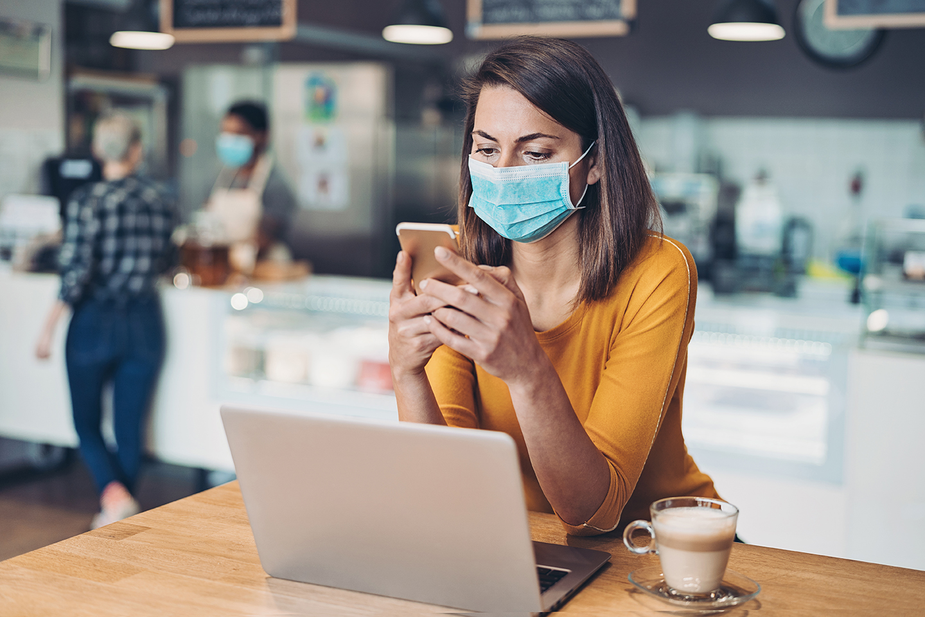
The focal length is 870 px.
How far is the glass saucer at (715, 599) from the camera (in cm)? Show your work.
Edges: (629, 581), (761, 587)
Real size ~ 15.1 cm
Size in the image = sqrt((761 - 629)**2 + (587 - 581)**2) = 132 px
Distance from the camera = focal length * real size / size in the image = 870 * 15.1 / 132 = 99.5 cm
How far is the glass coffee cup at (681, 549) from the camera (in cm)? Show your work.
Edges: (622, 538), (734, 538)
Real size ~ 12.5 cm
Size in the image = 734 - 622 = 112 px
Distance from the camera = focal length * real size / size in the image = 870 * 12.5 / 112 = 97.1 cm
